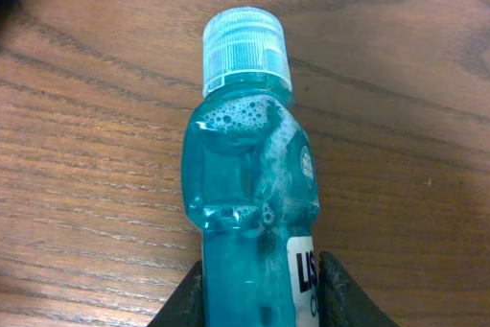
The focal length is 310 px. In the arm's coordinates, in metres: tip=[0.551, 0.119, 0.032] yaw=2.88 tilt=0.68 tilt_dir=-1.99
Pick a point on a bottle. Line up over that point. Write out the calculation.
Bottle: at (248, 174)
Spot straight below the gripper: (252, 285)
Offset right in the image ~ -0.004 m
Offset up in the image ~ 0.030 m
Image right, in the arm's axes = (cos(yaw), sin(yaw)) = (cos(2.88), sin(2.88)) = (-0.966, 0.259)
Image up, in the arm's axes = (-sin(yaw), cos(yaw)) = (-0.259, -0.966)
Move = offset right * image right + offset up * image up = -0.004 * (-0.966, 0.259) + 0.030 * (-0.259, -0.966) = (-0.004, -0.030) m
Target = tip + move = (0.551, 0.119) + (-0.004, -0.030) = (0.547, 0.089) m
Distance to move = sqrt((-0.004)**2 + (-0.030)**2) = 0.030 m
Lined up to begin with (within 0.02 m)? 0.030 >= 0.02, so no
